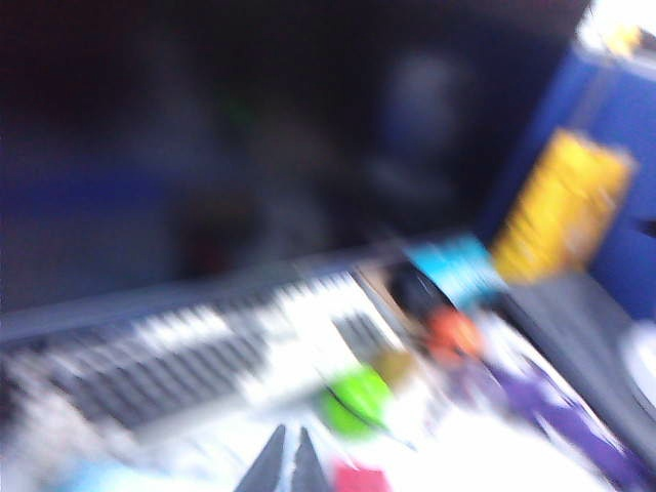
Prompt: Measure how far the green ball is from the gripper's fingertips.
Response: around 442 mm

